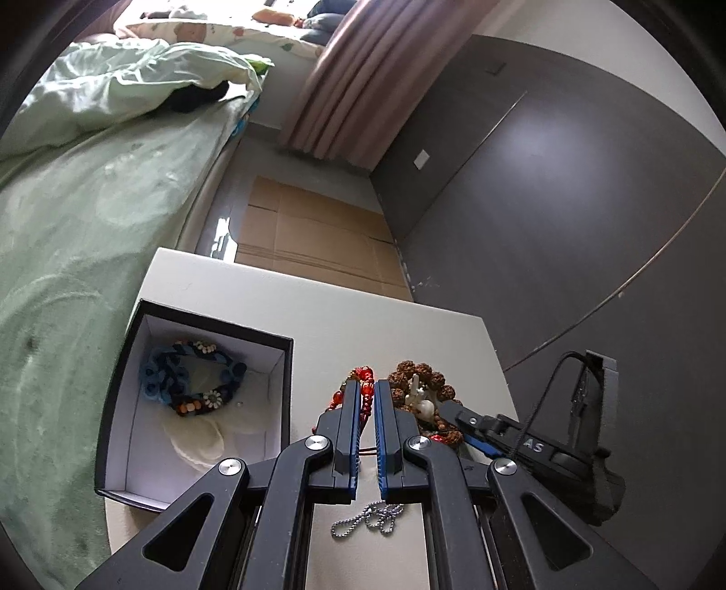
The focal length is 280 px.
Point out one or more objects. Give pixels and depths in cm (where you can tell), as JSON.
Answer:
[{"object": "black box", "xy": [135, 363], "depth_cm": 12.6}, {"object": "bed", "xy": [81, 218]}, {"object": "grey wall", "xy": [566, 191], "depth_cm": 55.9}, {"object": "red bead strand", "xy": [363, 379]}]

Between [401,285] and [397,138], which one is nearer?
[401,285]

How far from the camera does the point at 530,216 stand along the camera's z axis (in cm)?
67.0

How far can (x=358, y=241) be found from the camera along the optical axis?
1.149 m

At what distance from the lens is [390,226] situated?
1.317 metres

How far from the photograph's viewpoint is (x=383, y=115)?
1.201 metres

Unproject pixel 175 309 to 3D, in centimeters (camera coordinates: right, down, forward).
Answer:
(-11.0, -0.4, 13.5)

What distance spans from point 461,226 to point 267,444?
940mm

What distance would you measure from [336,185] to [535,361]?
4.018 ft

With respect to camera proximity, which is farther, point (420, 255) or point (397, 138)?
point (397, 138)

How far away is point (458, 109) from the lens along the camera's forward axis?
949 millimetres

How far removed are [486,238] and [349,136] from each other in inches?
39.18

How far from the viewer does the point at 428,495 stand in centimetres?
6.7

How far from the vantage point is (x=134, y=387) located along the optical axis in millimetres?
127

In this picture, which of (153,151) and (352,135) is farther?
(352,135)

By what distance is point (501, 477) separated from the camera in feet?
0.200

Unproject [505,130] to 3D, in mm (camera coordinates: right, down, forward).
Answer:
(498, -659, 741)

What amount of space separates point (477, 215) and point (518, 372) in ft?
1.731
